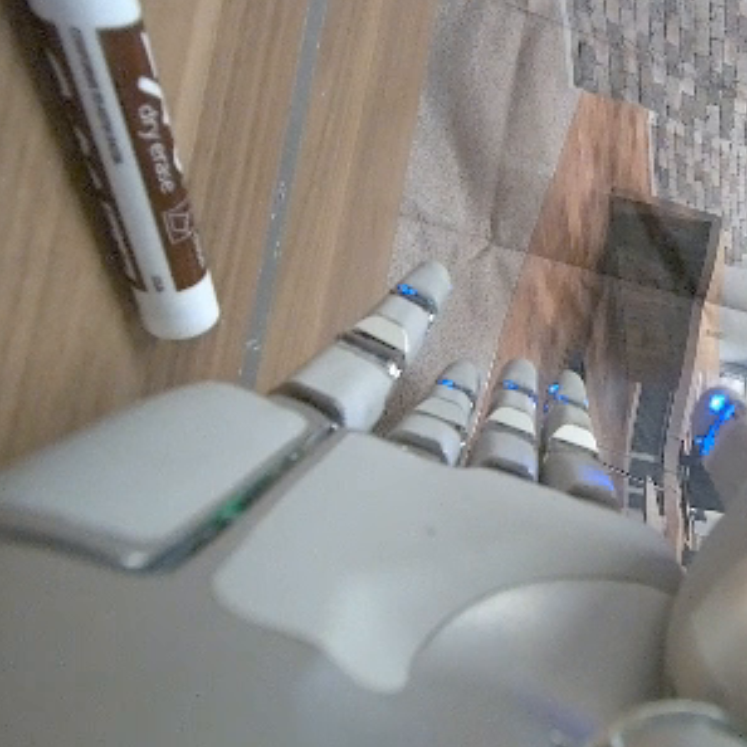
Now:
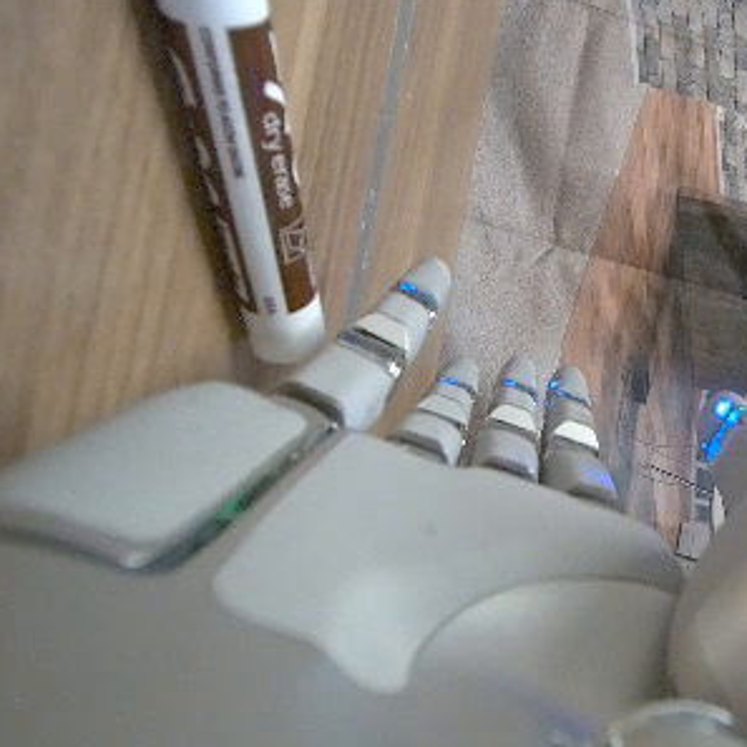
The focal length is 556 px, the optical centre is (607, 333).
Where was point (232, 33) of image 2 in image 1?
[102, 33]
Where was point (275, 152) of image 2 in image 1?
[153, 140]
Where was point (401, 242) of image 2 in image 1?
[319, 234]
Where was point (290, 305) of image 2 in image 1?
[178, 283]
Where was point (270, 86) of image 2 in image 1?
[144, 81]
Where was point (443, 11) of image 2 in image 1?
[363, 13]
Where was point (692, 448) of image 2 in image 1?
[629, 439]
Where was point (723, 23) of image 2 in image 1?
[655, 32]
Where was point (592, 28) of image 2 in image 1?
[527, 33]
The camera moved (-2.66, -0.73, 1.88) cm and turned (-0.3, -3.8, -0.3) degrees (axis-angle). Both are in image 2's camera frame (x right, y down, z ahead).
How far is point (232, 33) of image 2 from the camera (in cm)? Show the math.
Same point in image 1: (102, 33)
Lens distortion: small, but non-square pixels can throw off triangulation
Depth by eye ≈ 9.8 cm
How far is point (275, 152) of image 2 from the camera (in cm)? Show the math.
Same point in image 1: (153, 140)
Lens distortion: small, but non-square pixels can throw off triangulation
Depth by eye ≈ 11.5 cm
